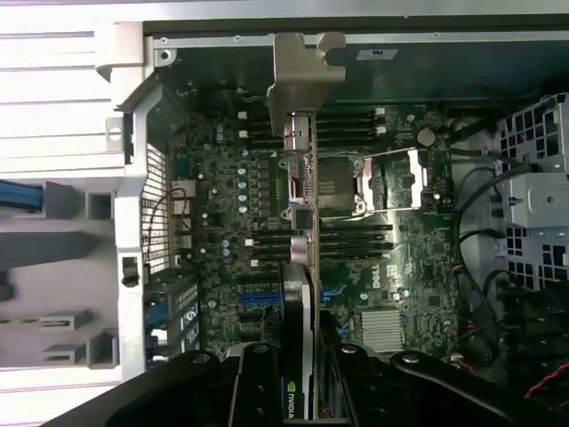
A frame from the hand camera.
Now find how far the spot at (210, 383) is from the spot at (231, 213). Measure in inches. 11.5 in
Can you tell how far the spot at (231, 213) is from the camera? Measure in inches. 15.0 in
For my depth test, please say which of the spot at (38, 61) and the spot at (543, 369) is the farther object. the spot at (38, 61)
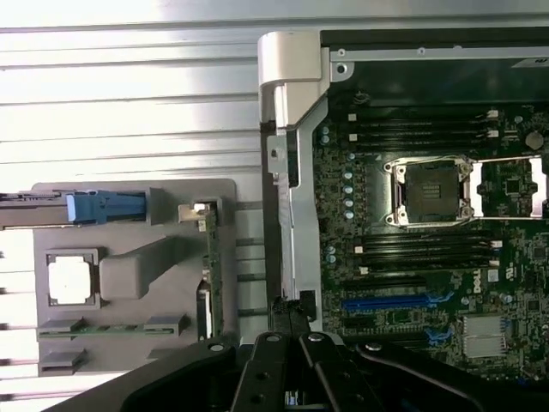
Now find how far the spot at (492, 273) is from the gpu at (210, 275). Measure in inches. 12.0 in
Can you tell how far the case wall at (287, 214) is from the camera? Measure in inches. 9.0 in
For my depth test, please say which of the motherboard at (429, 257) and the gpu at (210, 275) is the farther object. the motherboard
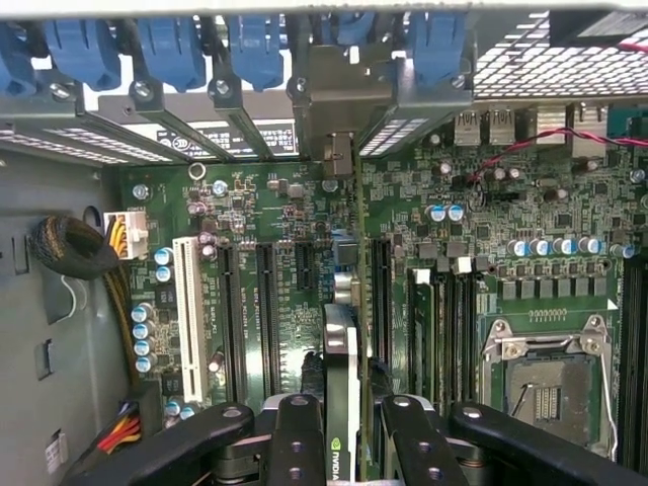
Now find how far the blue clips at (173, 49) is from the open cpu socket at (547, 385). Measure in inches. 9.7 in
Can you tell how far the open cpu socket at (547, 385) is from the camera? Measure in inches. 8.9 in
For my depth test, please say which of the gpu at (341, 378) and the blue clips at (173, 49) is the farther object. the gpu
